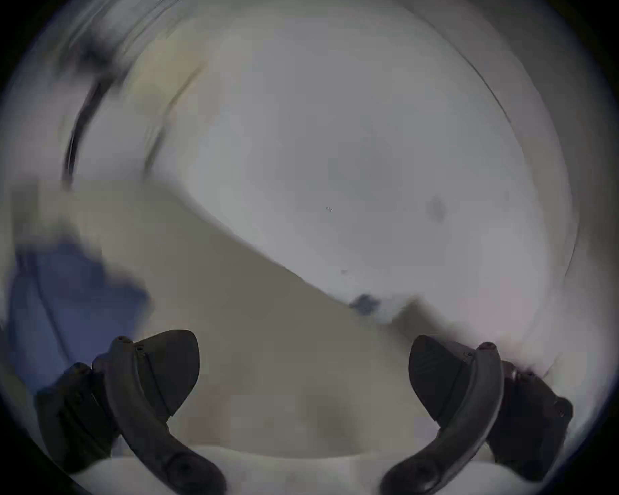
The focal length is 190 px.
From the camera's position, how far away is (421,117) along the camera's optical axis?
1.024 metres

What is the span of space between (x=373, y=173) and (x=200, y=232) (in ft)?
3.614

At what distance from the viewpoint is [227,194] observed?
111.2cm

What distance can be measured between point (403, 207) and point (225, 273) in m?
1.158

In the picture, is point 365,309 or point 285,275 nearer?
point 285,275

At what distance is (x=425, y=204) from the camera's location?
1190 mm

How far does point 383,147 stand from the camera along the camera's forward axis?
1087mm

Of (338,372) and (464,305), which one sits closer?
(338,372)

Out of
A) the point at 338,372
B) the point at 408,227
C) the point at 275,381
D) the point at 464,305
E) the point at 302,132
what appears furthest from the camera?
the point at 464,305

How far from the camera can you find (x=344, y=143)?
1073 millimetres

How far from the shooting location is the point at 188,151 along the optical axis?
3.326 ft

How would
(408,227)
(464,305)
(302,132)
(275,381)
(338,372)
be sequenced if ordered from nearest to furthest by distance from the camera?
1. (275,381)
2. (338,372)
3. (302,132)
4. (408,227)
5. (464,305)

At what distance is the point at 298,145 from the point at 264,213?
0.476 metres

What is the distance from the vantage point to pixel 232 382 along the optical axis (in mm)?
358

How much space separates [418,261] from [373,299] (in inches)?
17.70

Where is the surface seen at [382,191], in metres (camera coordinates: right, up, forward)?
(0.476, 0.364, 1.162)

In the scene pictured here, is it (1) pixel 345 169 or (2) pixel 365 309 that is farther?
(2) pixel 365 309

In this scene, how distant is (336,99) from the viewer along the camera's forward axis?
3.249 feet

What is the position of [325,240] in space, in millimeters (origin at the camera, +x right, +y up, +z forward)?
(101, 46, 1222)

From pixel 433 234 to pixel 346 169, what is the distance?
819 mm

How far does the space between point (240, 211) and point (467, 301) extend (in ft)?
7.146

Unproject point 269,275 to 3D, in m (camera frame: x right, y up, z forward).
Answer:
(-0.217, -0.151, 1.012)

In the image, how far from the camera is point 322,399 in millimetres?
433
